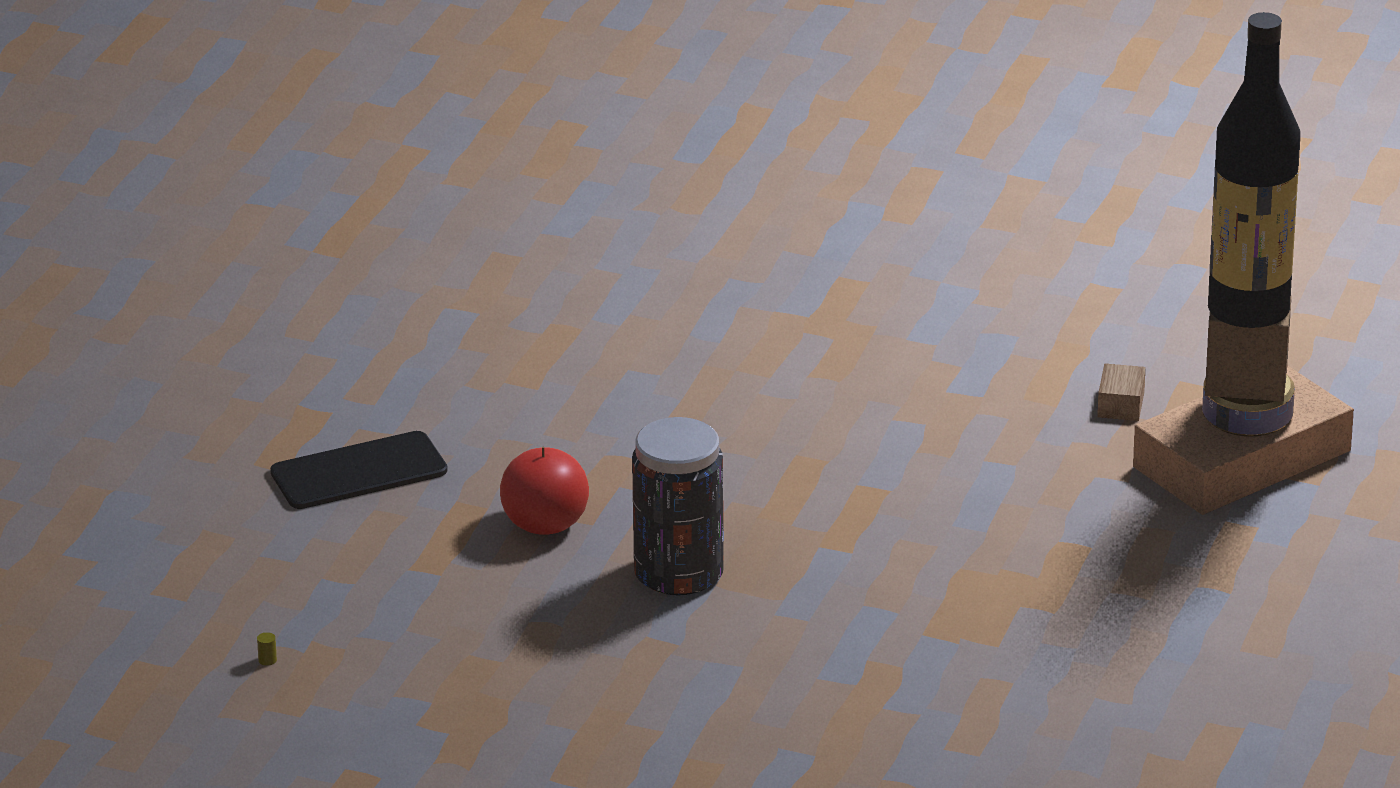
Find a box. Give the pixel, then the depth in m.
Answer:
(1237, 461), 4.934 m

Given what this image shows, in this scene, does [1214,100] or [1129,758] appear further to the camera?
[1214,100]

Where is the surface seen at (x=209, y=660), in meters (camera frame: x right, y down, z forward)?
(-0.438, 0.238, 4.758)

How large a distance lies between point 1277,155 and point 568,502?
718mm

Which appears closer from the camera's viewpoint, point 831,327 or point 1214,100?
point 831,327

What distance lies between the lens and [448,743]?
465.1 centimetres

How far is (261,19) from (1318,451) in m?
1.38

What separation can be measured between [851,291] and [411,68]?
0.65 metres

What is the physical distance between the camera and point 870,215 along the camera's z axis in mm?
5399

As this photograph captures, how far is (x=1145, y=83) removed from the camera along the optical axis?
5622 millimetres

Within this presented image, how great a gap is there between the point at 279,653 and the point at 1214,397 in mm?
905

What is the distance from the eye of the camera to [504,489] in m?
4.90

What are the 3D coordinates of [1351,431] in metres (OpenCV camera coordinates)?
(0.613, 0.035, 5.015)

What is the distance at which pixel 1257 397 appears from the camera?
4.95 m

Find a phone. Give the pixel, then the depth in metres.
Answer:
(358,469), 5.000 metres

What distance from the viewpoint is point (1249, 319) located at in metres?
4.89

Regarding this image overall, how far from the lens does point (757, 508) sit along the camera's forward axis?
4955 millimetres

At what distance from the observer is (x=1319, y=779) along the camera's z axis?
4.60m

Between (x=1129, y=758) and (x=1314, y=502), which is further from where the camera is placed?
(x=1314, y=502)
